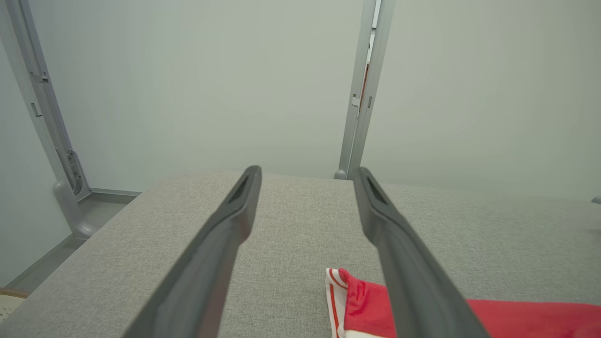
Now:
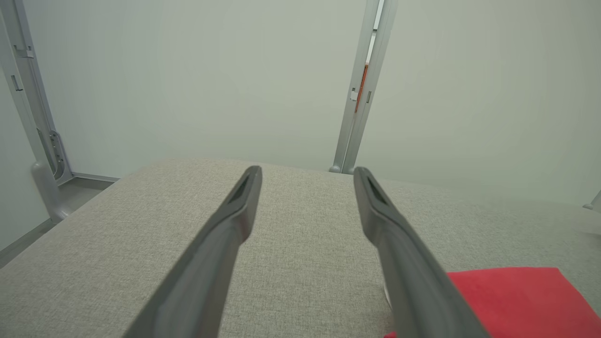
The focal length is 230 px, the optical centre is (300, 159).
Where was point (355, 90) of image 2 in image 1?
[356, 96]
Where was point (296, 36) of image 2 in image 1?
[296, 48]
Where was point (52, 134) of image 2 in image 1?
[70, 153]
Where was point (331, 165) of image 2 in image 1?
[336, 170]
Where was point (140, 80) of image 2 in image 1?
[150, 98]
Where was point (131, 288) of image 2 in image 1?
hidden
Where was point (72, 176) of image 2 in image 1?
[90, 192]
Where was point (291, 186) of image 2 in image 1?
[297, 197]
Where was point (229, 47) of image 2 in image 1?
[232, 62]
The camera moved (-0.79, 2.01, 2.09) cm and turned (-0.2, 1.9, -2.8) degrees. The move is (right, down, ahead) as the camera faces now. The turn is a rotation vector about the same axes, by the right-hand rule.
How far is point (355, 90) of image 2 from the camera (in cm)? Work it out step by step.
Same point in image 1: (356, 96)
Lens distortion: small
With the camera's turn undone = (356, 96) rotated by (0.2, -1.9, 2.8) degrees = (351, 98)
Shift in y = 98 − 90 = 8 px, too small to triangulate
Depth ≈ 69.3 cm
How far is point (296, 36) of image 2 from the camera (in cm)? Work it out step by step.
Same point in image 1: (296, 48)
Lens distortion: small
With the camera's turn undone = (296, 48) rotated by (0.2, -1.9, 2.8) degrees = (294, 47)
Shift in y = 47 − 36 = 11 px
Pixels from centre = 47 − 159 = -112 px
Depth = (focal length × move down − pixels from centre × move ahead) / shift = (230 × 2.01 − (-112) × 2.09) / 11 = (462.3 − (-234.08)) / 11 = 696.38 / 11 = 63.3 cm
